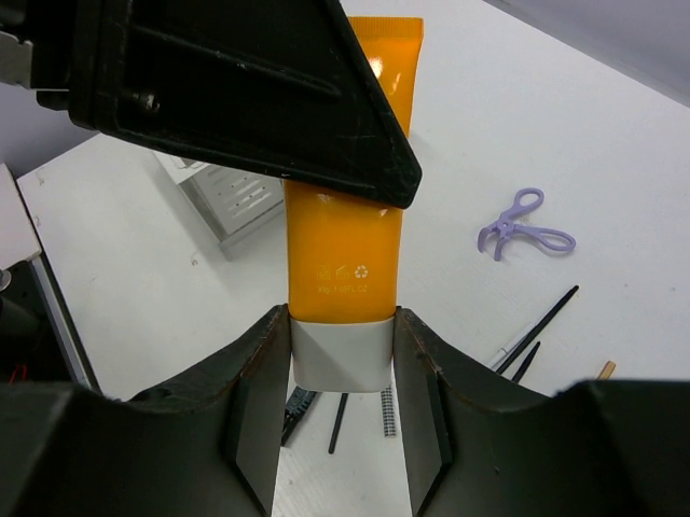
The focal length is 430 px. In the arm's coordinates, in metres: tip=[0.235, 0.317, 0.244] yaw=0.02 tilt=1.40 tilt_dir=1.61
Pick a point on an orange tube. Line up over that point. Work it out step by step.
Orange tube: at (345, 248)
Going straight down, the gripper lands at: (341, 316)
Gap right in the picture: about 0.005 m
Gap up in the picture: about 0.009 m
Picture right, in the arm's axes = (cos(yaw), sin(yaw)) = (cos(0.02), sin(0.02)) = (1.000, 0.020)
Picture up, in the arm's axes = (-sin(yaw), cos(yaw)) = (-0.020, 1.000)
Move = gap right * picture right + gap up * picture up = 0.005 * (1.000, 0.020) + 0.009 * (-0.020, 1.000) = (0.005, 0.009) m
New position = tip + move = (0.235, 0.317) + (0.005, 0.009) = (0.240, 0.326) m
Length of the move = sqrt(0.005^2 + 0.009^2) = 0.010 m
Lined up before the move (within 0.02 m)? 0.010 < 0.02, so yes
